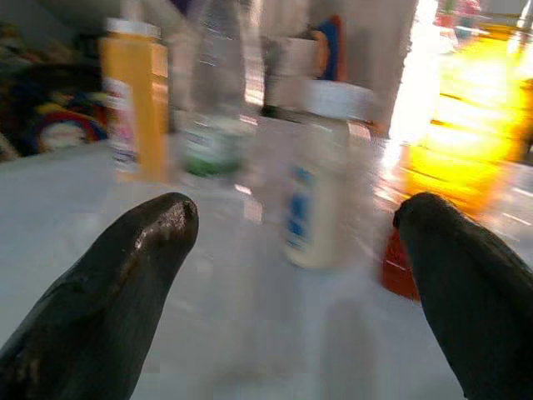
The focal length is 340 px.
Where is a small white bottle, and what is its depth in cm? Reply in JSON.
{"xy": [331, 104], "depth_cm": 24.2}
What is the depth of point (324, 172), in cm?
25.7
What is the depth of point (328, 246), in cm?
27.6
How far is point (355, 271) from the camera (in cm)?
27.6
